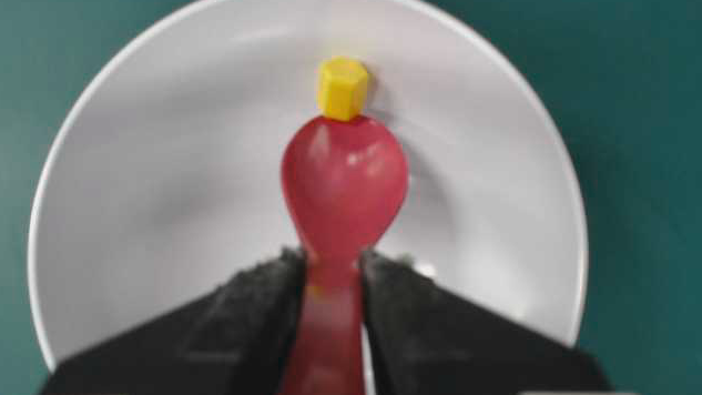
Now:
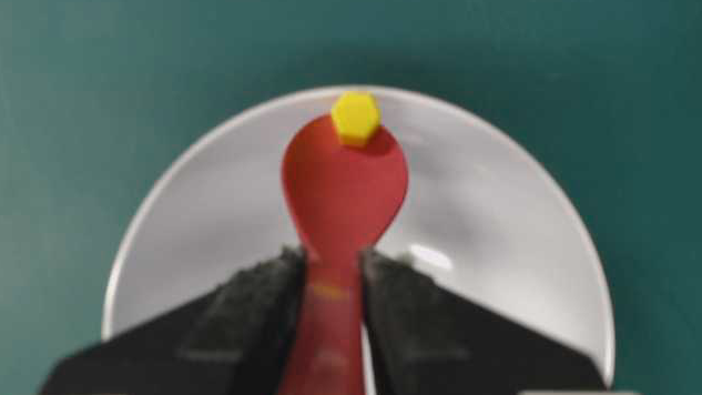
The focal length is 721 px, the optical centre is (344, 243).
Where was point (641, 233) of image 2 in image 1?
[626, 140]
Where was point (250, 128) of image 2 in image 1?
[180, 34]
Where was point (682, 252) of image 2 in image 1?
[671, 159]
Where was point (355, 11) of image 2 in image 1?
out of view
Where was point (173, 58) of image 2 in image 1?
out of view
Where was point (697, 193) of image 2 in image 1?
[688, 94]
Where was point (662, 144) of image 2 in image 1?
[651, 41]
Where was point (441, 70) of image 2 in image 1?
out of view
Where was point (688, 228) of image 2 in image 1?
[677, 132]
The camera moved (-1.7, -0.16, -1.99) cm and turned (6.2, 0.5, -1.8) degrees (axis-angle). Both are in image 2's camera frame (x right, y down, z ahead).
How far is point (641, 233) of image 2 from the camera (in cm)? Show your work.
Match in image 1: (626, 140)
Lens distortion: small
With the camera's turn undone = (626, 140) rotated by (-6.2, -0.5, 1.8) degrees = (618, 228)
Parallax in x = 618 - 641 = -23 px
Pixels from centre = 618 - 344 = 274 px
Depth = (focal length * move right - pixels from centre * move ahead) / parallax = (721 * (-1.7) - 274 * (-1.99)) / (-23) = (-1225.7 - (-545.26)) / (-23) = -680.44 / (-23) = 29.6 cm
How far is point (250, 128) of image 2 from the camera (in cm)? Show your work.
Match in image 1: (180, 34)
Lens distortion: small
With the camera's turn undone = (180, 34) rotated by (-6.2, -0.5, 1.8) degrees = (183, 111)
Parallax in x = 183 - 250 = -67 px
Pixels from centre = 183 - 344 = -161 px
Depth = (focal length * move right - pixels from centre * move ahead) / parallax = (721 * (-1.7) - (-161) * (-1.99)) / (-67) = (-1225.7 - 320.39) / (-67) = -1546.09 / (-67) = 23.1 cm
